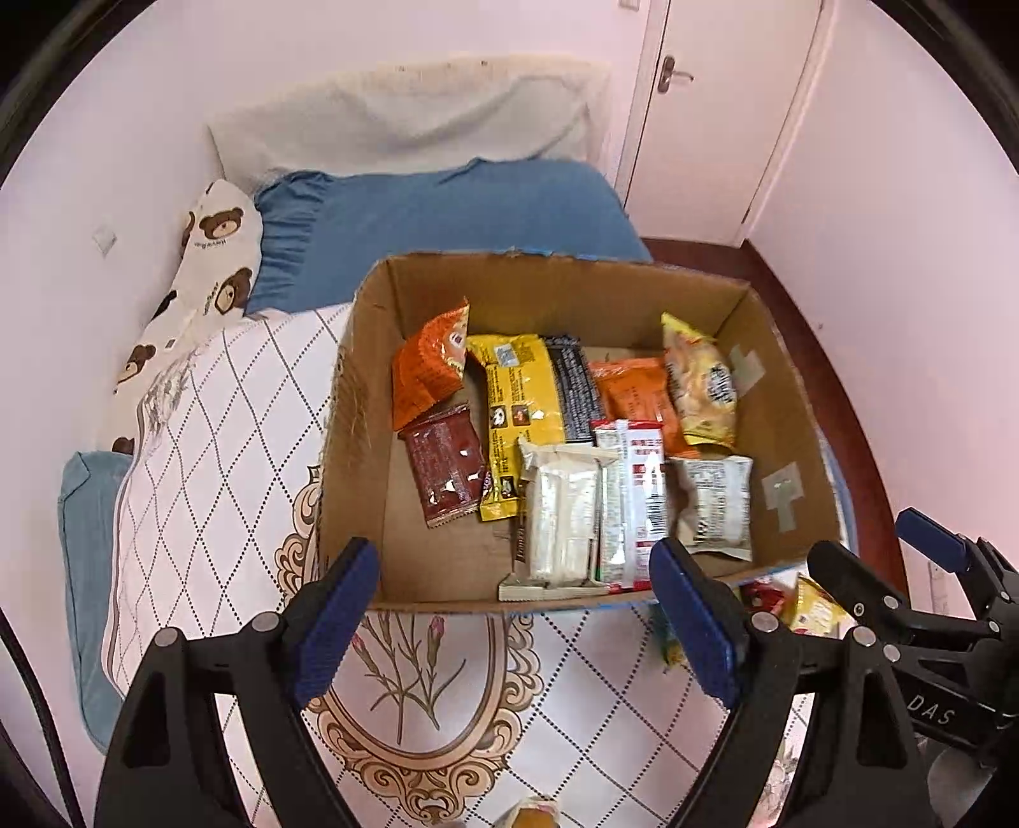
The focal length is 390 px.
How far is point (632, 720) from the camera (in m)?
0.239
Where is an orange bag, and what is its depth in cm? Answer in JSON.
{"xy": [430, 360], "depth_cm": 28.5}
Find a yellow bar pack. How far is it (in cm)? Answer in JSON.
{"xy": [518, 366], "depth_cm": 31.4}
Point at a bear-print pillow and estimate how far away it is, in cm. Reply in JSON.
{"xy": [207, 297], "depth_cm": 83.9}
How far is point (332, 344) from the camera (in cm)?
35.1
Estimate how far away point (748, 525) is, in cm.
27.9
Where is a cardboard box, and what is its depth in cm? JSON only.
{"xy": [451, 567], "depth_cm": 27.0}
